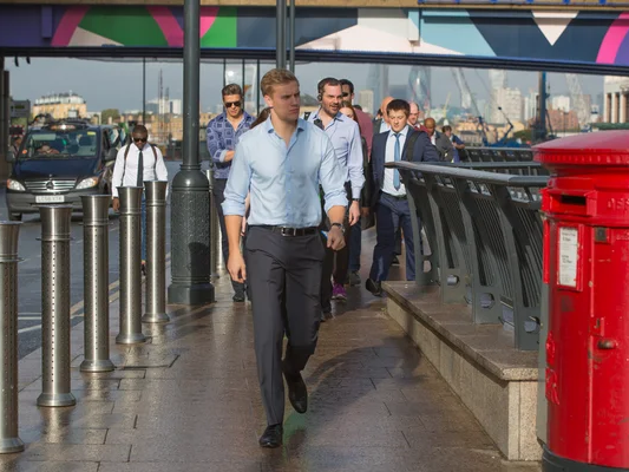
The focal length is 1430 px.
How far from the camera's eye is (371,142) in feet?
47.4

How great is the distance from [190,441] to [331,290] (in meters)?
5.15

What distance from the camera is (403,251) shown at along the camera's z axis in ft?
60.5

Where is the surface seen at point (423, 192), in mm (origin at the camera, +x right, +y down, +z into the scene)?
(826, -328, 10917)

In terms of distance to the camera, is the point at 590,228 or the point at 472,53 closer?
the point at 590,228

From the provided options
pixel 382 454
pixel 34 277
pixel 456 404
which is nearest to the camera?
pixel 382 454

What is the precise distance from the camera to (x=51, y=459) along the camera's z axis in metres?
6.37

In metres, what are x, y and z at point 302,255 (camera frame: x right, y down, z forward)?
(-0.06, 0.09, 6.98)

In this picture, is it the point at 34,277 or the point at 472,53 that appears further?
the point at 472,53

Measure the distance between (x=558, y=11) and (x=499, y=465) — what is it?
3833 cm

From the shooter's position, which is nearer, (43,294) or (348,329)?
(43,294)

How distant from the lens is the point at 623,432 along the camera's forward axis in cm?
533

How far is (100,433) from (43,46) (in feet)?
130

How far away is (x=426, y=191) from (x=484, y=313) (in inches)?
97.9

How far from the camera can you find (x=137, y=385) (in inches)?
326

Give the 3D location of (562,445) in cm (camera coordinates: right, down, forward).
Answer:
(96, 81, 556)

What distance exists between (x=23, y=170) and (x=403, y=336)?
61.9 ft

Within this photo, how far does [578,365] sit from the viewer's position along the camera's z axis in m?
5.43

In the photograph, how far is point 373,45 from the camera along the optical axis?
44.6m

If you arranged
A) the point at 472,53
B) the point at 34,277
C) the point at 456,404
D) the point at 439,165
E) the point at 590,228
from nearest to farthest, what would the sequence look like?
the point at 590,228
the point at 456,404
the point at 439,165
the point at 34,277
the point at 472,53

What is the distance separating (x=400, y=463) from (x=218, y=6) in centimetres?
3825

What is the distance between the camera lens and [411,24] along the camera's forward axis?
1739 inches

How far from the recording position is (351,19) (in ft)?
145
